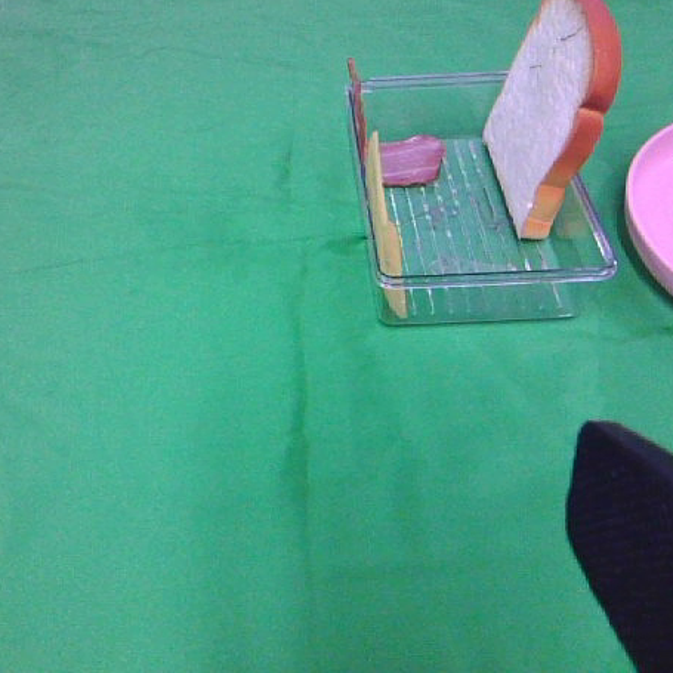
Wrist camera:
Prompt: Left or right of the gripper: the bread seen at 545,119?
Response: right

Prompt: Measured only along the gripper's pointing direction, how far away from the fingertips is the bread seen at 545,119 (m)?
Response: 0.349

